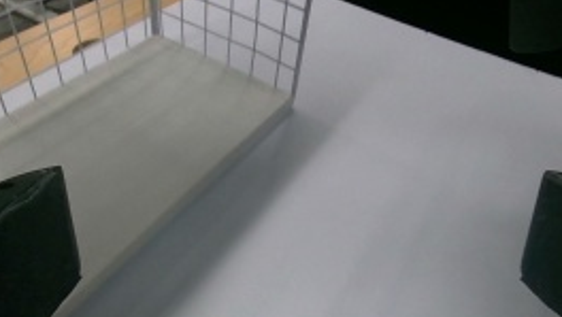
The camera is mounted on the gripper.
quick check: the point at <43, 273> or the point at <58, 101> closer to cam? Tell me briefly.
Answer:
the point at <43, 273>
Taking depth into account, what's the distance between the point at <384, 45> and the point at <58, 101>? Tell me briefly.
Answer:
approx 333 mm
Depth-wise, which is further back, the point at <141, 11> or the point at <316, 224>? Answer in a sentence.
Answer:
The point at <141, 11> is further away.
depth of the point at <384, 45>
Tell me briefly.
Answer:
514 mm from the camera.
